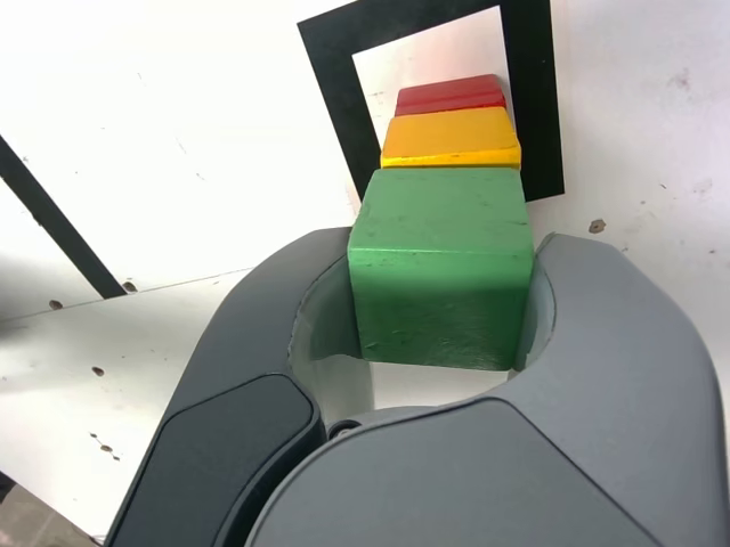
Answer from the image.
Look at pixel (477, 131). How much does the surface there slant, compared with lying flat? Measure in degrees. 89
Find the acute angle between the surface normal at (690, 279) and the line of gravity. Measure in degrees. 0
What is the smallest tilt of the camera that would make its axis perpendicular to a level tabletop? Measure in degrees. 37
